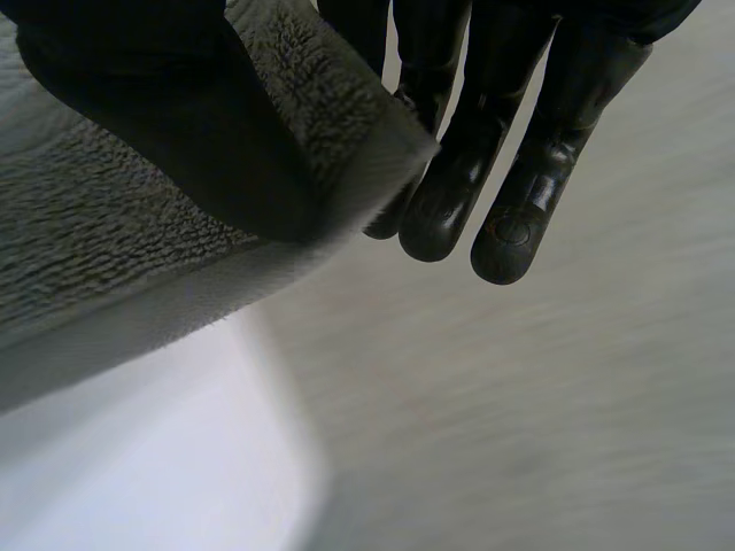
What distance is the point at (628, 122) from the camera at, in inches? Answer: 19 inches
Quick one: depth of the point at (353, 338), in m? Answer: 0.59 meters
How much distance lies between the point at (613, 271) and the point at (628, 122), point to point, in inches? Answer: 6 inches
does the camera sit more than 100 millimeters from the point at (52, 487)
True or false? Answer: true
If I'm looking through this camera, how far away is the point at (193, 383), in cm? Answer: 46 centimeters
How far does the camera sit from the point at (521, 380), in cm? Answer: 55 centimeters
